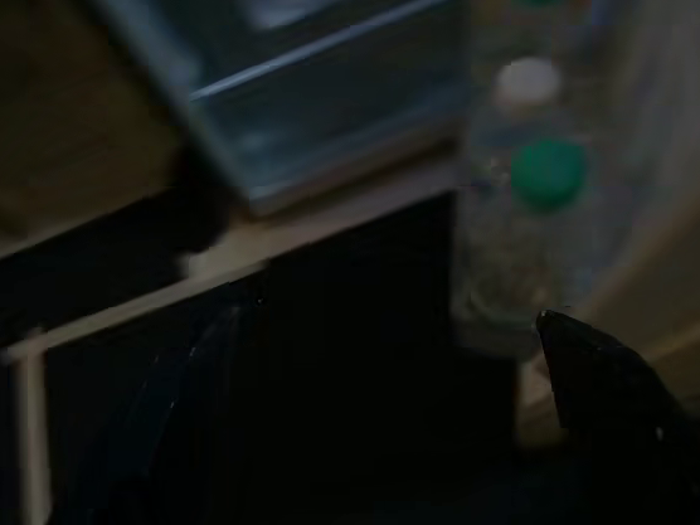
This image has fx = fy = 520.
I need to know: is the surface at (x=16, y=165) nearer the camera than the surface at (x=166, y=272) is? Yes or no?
No.

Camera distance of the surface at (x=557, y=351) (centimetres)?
Around 10.1 centimetres.

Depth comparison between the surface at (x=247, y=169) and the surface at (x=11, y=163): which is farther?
The surface at (x=11, y=163) is further.

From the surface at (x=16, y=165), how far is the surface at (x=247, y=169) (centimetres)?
43.7 centimetres

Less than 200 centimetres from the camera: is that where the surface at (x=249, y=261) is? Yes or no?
Yes.

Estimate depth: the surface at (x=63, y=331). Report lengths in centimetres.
Roughly 69.5 centimetres from the viewpoint.

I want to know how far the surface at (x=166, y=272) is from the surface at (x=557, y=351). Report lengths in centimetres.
About 69.7 centimetres apart.

